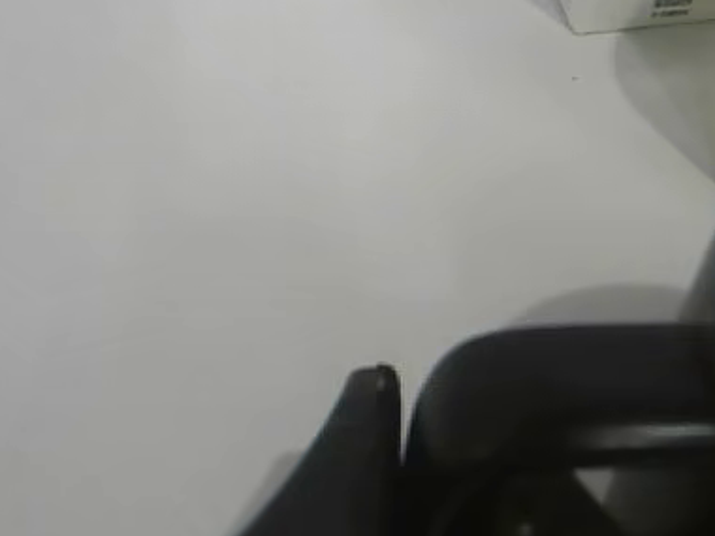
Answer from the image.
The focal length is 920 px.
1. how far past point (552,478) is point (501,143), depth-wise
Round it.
5 in behind.
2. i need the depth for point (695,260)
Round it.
Around 8 in.
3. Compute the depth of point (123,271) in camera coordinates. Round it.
The camera is 8 in from point (123,271).
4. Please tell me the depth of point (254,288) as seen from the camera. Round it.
Its depth is about 8 in.
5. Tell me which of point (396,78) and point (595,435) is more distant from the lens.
Point (396,78).
